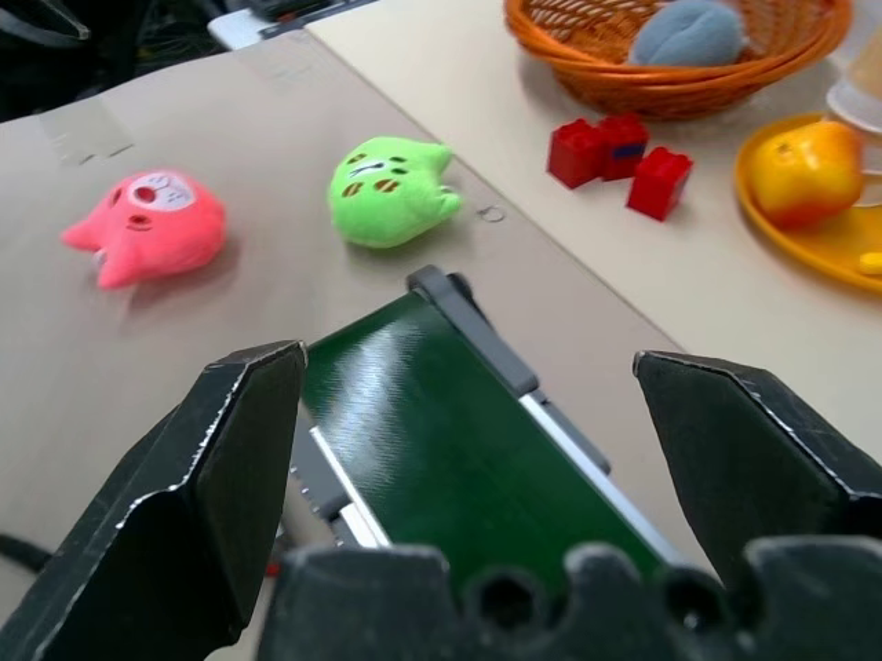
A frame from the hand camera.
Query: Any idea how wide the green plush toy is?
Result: Maybe 79 mm.
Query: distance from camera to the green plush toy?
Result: 358 mm or so.
